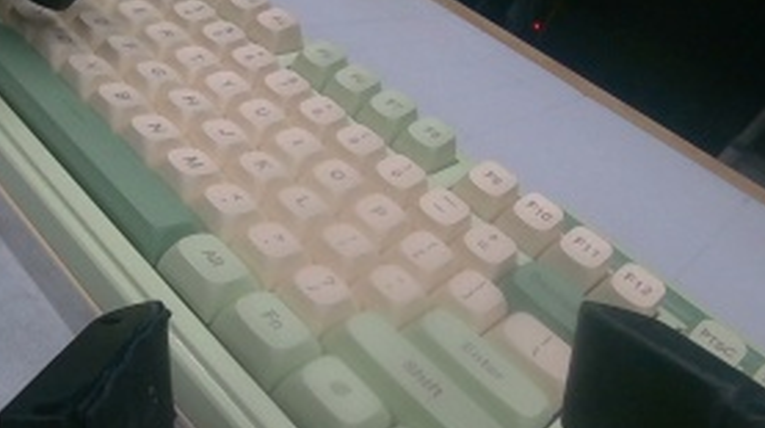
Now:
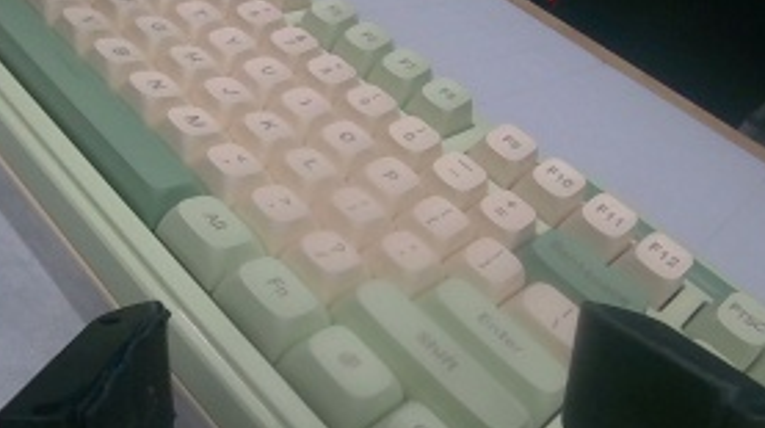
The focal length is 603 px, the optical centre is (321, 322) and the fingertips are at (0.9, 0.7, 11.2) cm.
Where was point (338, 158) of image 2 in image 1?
[329, 196]
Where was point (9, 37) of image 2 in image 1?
[17, 83]
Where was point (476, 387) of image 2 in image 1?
[459, 413]
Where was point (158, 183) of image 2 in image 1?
[159, 222]
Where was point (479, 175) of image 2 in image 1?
[462, 210]
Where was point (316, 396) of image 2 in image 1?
[308, 423]
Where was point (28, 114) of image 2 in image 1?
[34, 155]
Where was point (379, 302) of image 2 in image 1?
[368, 332]
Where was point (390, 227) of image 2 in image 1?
[378, 261]
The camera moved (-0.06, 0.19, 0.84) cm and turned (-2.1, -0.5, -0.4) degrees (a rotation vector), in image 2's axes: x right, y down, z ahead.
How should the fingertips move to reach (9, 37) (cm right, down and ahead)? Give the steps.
Same point in image 1: (17, 83)
Lens distortion: small
Without the rotation = (17, 83) rotated by (2.1, 0.5, 0.4) degrees = (21, 56)
Shift in y = 56 − 37 = 19 px
Pixels from centre = 56 − 322 = -266 px
Depth = (focal length × move down − pixels from centre × move ahead) / shift = (603 × 0.19 − (-266) × 0.84) / 19 = (114.57 − (-223.44)) / 19 = 338.01 / 19 = 17.8 cm
Right of the camera = (x − centre x) × depth / focal length = (9 − 321) × 17.8 / 603 = -9.2 cm
Down from the camera = (y − centre y) × depth / focal length = (37 − 322) × 17.8 / 603 = -8.4 cm
From the fingertips = (right, down, depth) − fingertips = (-9.2, -8.4, 17.8) − (0.9, 0.7, 11.2) = (-10.1, -9.1, 6.6) cm
If I closed now, would that point be between the fingertips? no
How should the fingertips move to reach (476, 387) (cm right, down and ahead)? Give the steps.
Same point in image 1: (459, 413)
Lens distortion: small
Without the rotation = (459, 413) rotated by (2.1, 0.5, 0.4) degrees = (463, 392)
Shift in x = 463 − 476 = -13 px
Pixels from centre = 463 − 321 = 142 px
Depth = (focal length × move right − pixels from centre × move ahead) / shift = (603 × (-0.06) − 142 × 0.84) / (-13) = (-36.18 − 119.28) / (-13) = -155.46 / (-13) = 12.0 cm
Right of the camera = (x − centre x) × depth / focal length = (476 − 321) × 12.0 / 603 = 3.1 cm
Down from the camera = (y − centre y) × depth / focal length = (387 − 322) × 12.0 / 603 = 1.3 cm
From the fingertips = (right, down, depth) − fingertips = (3.1, 1.3, 12.0) − (0.9, 0.7, 11.2) = (2.2, 0.6, 0.8) cm
If I closed now, would that point be between the fingertips? maybe
